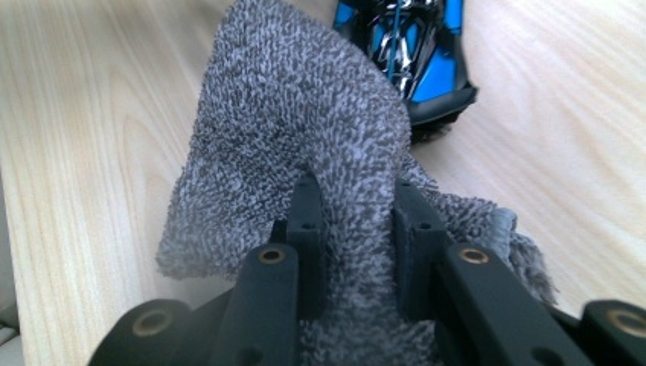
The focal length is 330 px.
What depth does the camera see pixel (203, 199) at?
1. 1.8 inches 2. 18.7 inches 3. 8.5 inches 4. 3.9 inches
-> 4.
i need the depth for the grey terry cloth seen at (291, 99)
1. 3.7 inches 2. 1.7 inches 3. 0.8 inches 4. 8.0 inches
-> 1.
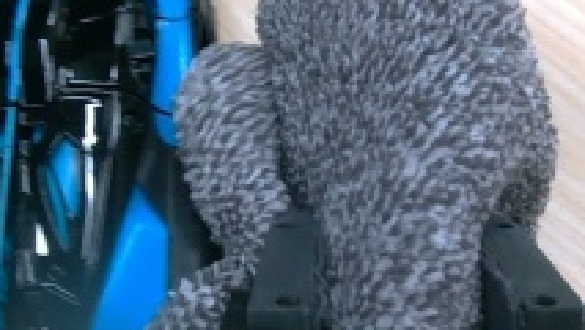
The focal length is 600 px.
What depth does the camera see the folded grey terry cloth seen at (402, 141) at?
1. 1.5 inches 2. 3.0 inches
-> 2.
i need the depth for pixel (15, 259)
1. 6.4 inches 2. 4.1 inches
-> 2.
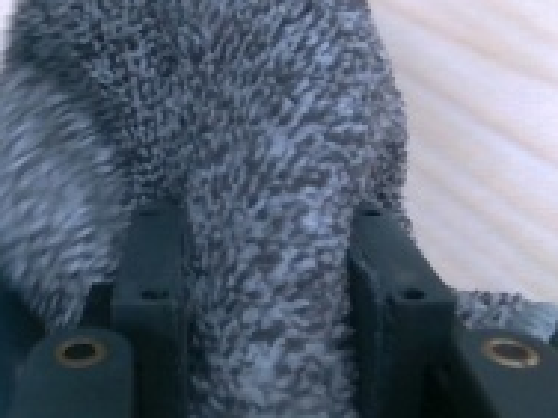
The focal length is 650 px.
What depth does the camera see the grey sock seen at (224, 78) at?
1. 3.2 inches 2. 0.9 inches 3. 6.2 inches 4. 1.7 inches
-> 1.
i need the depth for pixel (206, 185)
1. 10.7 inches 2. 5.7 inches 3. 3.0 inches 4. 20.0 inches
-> 3.
